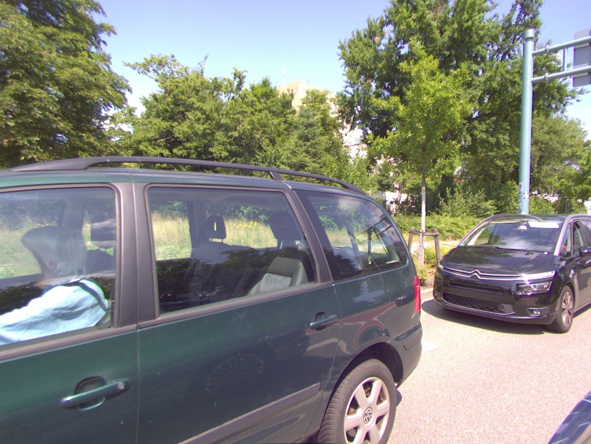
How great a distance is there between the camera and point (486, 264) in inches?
201

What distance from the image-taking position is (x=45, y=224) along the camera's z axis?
1534mm

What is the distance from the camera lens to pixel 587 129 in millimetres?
44580

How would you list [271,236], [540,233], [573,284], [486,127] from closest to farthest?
[271,236]
[573,284]
[540,233]
[486,127]

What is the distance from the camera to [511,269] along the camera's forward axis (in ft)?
15.9

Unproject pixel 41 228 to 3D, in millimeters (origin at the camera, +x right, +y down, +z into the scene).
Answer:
(-1046, 23, 1520)

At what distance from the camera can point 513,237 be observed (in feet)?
22.4

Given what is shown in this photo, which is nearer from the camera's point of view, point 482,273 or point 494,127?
point 482,273

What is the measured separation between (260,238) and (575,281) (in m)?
5.22

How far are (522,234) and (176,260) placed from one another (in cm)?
730

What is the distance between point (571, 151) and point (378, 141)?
117 ft

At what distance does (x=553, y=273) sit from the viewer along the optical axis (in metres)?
4.79

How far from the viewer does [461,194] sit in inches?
945

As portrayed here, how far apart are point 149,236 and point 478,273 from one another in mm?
4853

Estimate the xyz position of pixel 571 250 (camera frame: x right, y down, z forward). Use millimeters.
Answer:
(4054, 403, 5344)

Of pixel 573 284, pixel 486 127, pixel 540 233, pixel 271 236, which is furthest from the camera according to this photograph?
pixel 486 127

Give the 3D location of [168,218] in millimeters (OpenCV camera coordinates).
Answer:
(-585, -14, 1688)

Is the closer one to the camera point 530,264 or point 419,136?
point 530,264

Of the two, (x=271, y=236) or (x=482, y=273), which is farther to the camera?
(x=482, y=273)

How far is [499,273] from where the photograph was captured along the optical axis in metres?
4.96

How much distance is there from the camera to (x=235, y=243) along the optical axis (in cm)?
276

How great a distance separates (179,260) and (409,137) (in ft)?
22.3

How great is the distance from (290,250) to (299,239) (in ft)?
0.48
